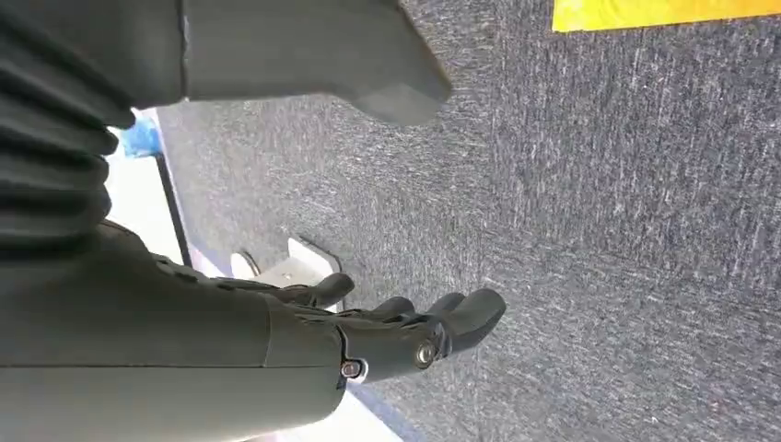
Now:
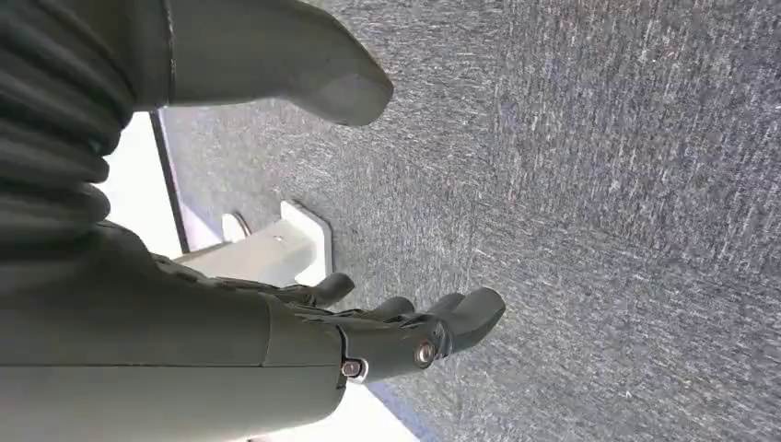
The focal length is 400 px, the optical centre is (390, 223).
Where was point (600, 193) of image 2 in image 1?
[604, 217]
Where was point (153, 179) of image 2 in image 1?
[161, 222]
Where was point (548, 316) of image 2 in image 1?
[564, 341]
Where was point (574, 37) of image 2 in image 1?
[565, 68]
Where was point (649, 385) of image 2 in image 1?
[675, 409]
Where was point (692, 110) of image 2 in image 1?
[687, 131]
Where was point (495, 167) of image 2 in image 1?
[499, 195]
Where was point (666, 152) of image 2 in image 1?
[666, 173]
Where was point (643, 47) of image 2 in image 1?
[633, 74]
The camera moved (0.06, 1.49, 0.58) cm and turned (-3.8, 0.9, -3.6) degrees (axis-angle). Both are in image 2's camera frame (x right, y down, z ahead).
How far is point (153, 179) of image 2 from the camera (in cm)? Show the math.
In image 1: (161, 222)
Lens distortion: small
Without the rotation = (161, 222) rotated by (3.8, -0.9, 3.6) degrees = (153, 181)
Shift in y = 181 − 179 = 2 px, too small to triangulate
Depth by eye ≈ 252.7 cm
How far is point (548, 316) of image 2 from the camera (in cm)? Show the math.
In image 1: (564, 341)
Lens distortion: small
Without the rotation = (564, 341) rotated by (3.8, -0.9, 3.6) degrees = (547, 322)
Shift in y = 322 − 316 = 6 px, too small to triangulate
Depth by eye ≈ 73.4 cm
